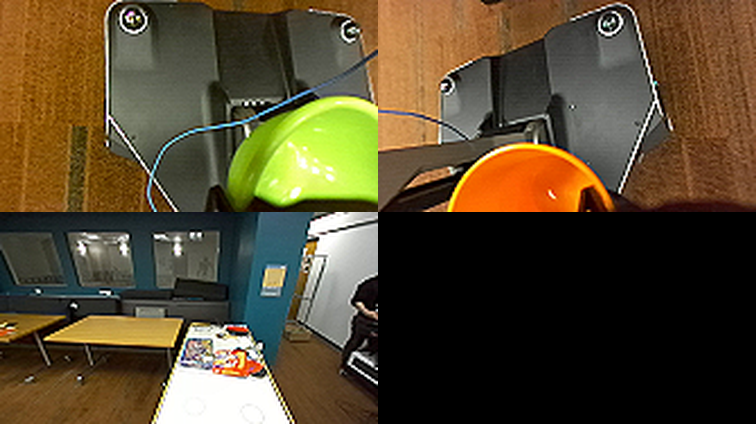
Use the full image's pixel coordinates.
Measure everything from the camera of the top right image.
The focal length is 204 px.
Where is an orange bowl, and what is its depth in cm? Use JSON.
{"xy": [525, 183], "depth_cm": 16.5}
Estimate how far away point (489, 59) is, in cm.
60.8
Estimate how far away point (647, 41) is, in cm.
67.8
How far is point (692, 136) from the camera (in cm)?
62.7
